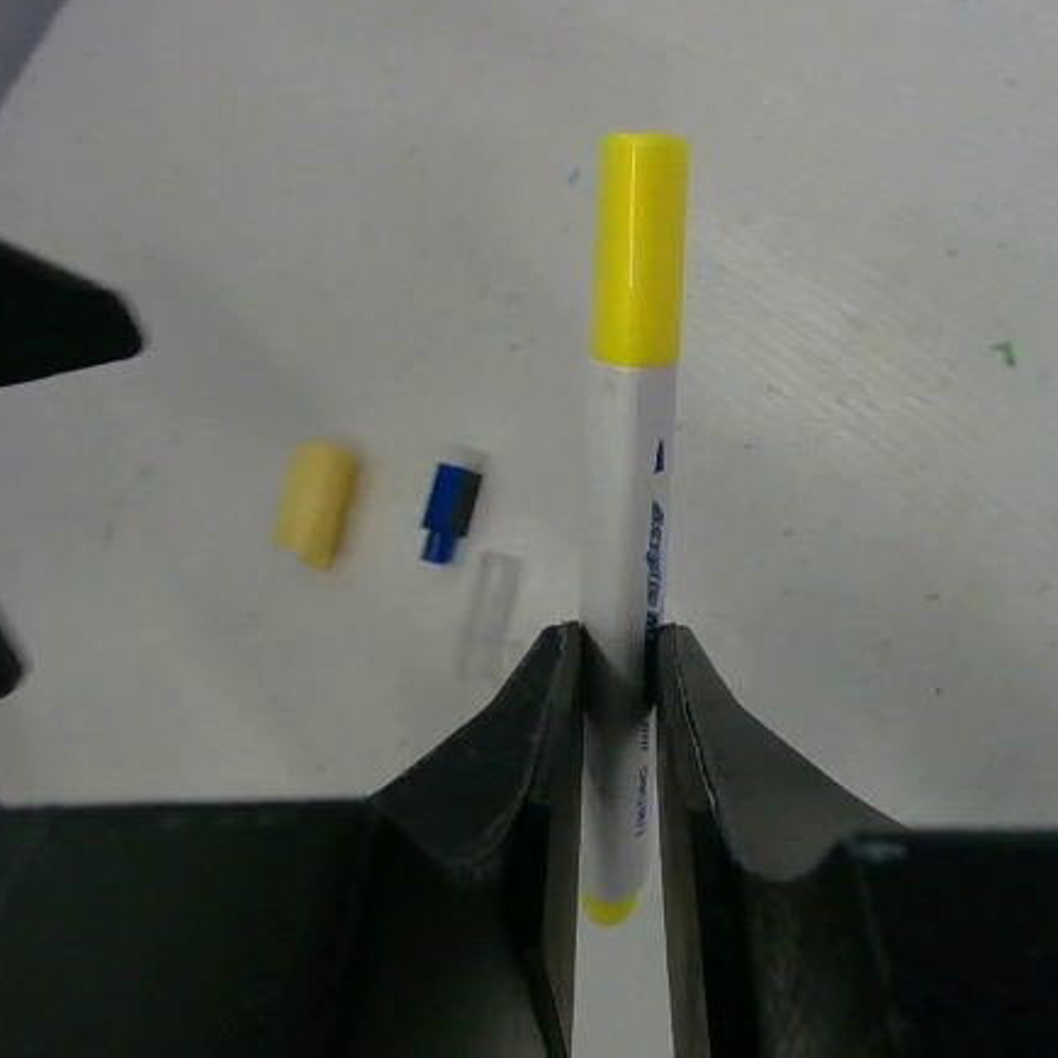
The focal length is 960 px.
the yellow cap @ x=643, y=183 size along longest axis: 3.0 cm
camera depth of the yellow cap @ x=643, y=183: 12.6 cm
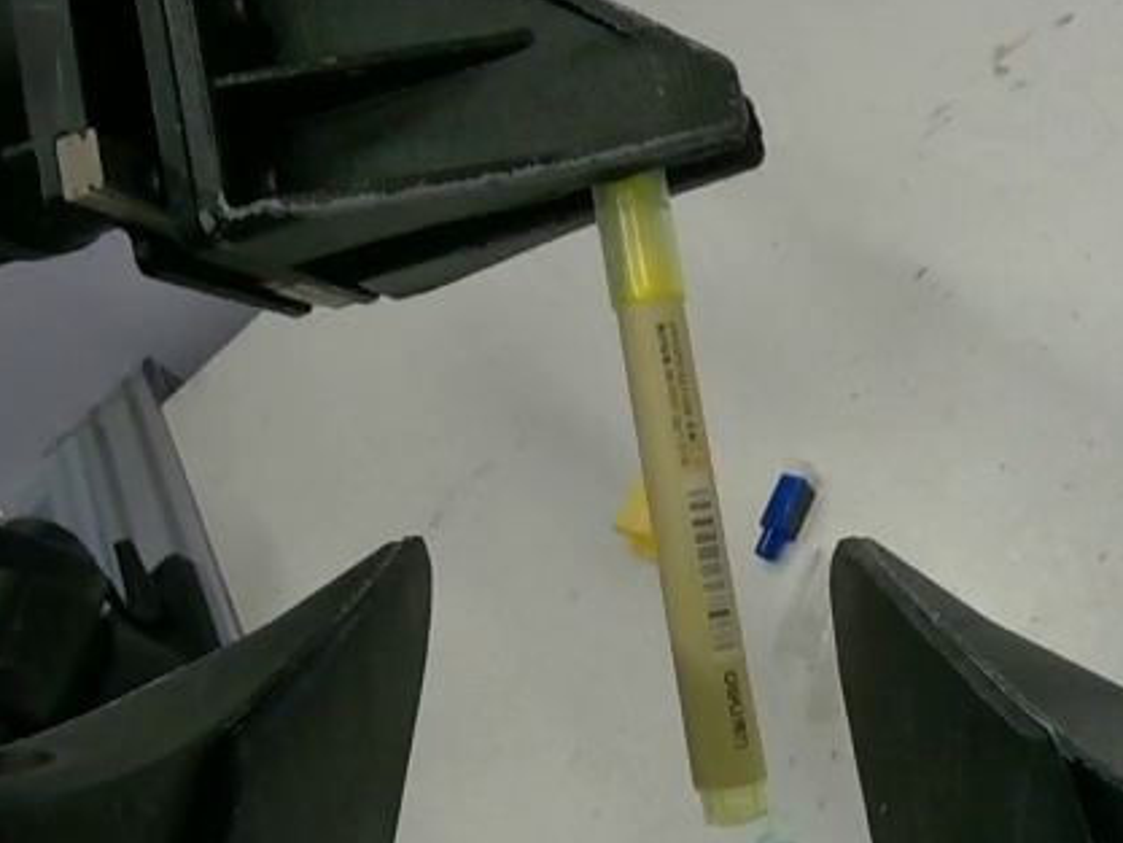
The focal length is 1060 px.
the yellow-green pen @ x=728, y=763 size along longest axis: 9.7 cm
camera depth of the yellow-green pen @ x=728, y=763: 15.0 cm
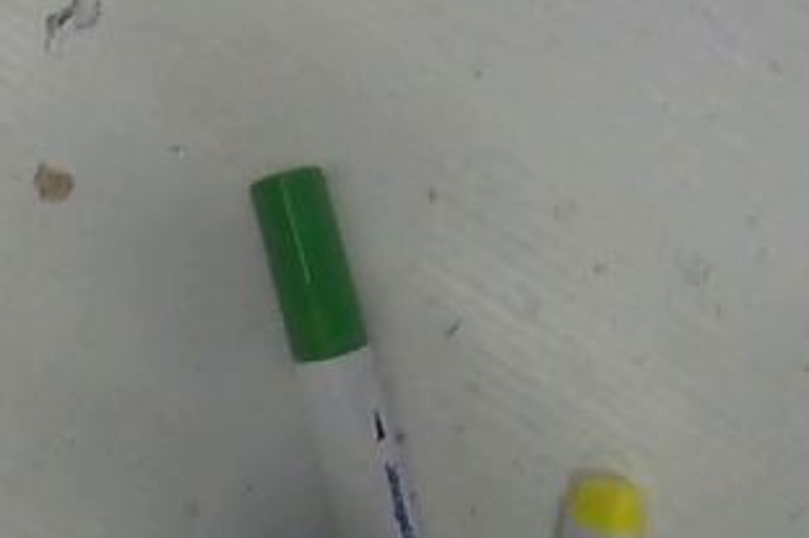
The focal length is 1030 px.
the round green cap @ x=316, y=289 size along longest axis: 3.1 cm
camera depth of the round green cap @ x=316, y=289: 16.5 cm
